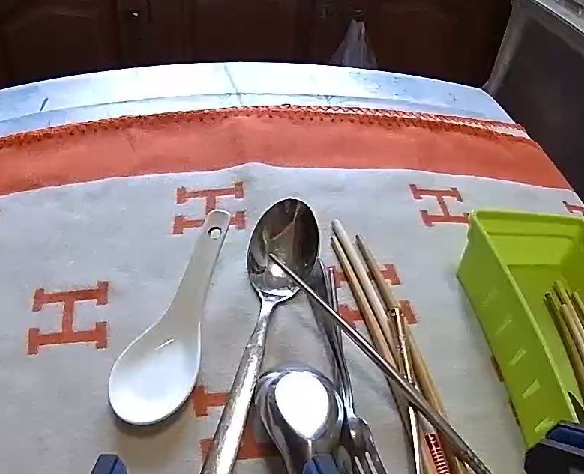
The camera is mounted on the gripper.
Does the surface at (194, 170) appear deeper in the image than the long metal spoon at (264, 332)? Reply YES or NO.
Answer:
YES
